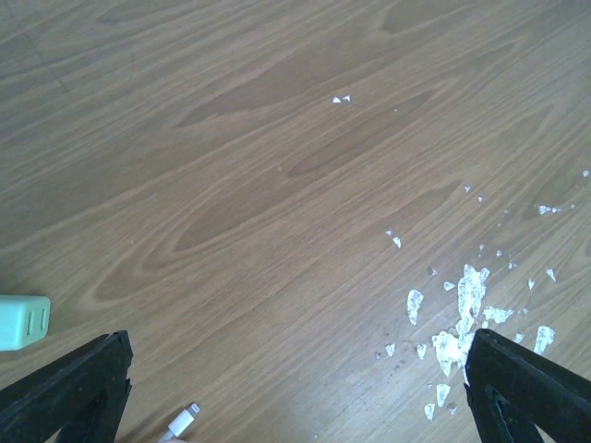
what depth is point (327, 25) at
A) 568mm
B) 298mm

B

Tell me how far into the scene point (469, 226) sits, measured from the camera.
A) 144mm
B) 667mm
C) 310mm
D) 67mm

C

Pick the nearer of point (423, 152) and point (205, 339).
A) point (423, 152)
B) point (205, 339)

B

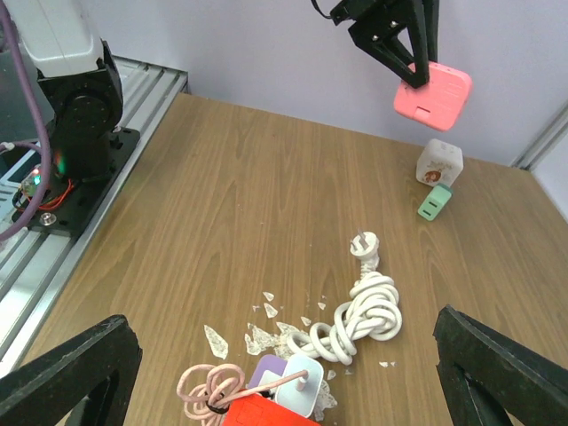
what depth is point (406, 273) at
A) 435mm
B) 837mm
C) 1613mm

A

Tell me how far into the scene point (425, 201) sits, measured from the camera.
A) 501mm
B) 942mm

A

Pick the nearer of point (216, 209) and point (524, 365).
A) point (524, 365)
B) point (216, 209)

A

